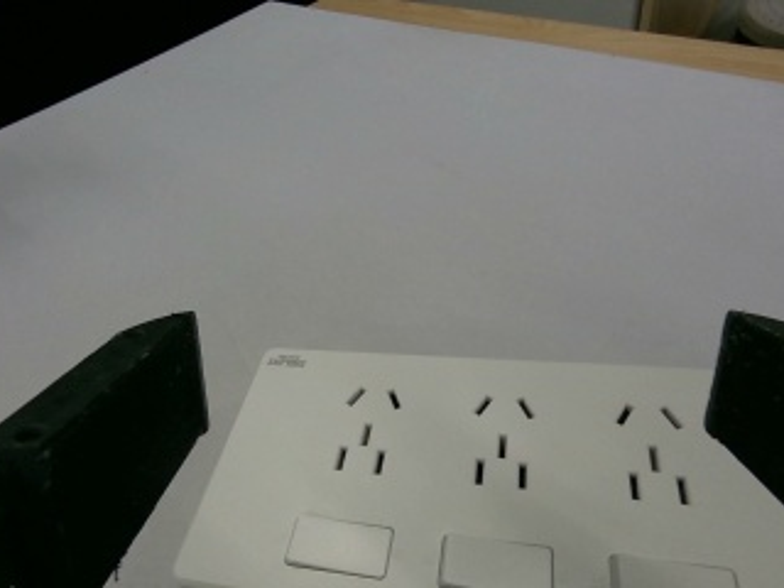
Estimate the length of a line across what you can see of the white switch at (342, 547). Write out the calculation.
Real size ≈ 2.8 cm
Edges: (293, 539), (387, 555)
Apparent size = √((387 - 293)² + (555 - 539)²) = 95 px
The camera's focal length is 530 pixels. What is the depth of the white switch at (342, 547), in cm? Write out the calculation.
Distance = focal length · real size / apparent size = 530 · 2.8 / 95 = 15.6 cm
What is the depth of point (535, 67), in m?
0.395
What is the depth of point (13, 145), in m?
0.434
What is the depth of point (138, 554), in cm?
18.2
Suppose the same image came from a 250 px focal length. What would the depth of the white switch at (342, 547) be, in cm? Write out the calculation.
Distance = focal length · real size / apparent size = 250 · 2.8 / 95 = 7.4 cm
